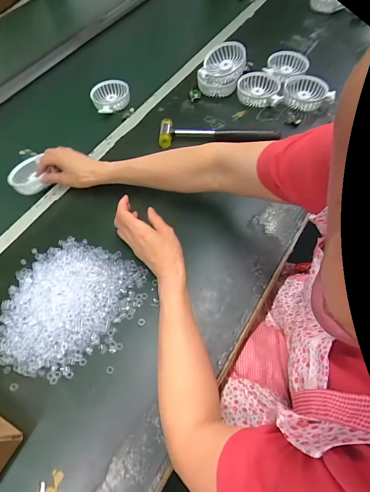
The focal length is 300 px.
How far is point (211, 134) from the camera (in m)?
0.60
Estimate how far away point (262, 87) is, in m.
0.66
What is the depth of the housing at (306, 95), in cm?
66.9
